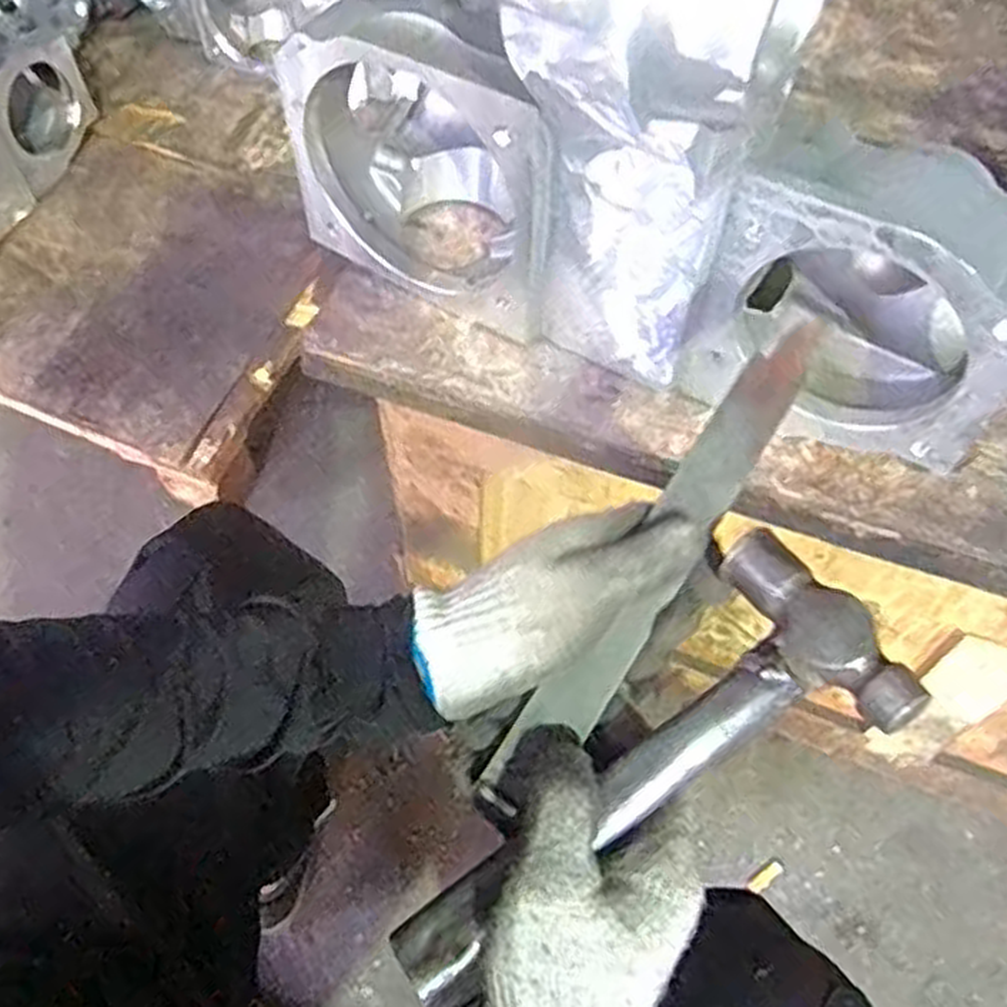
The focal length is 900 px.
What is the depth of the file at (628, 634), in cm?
39.5
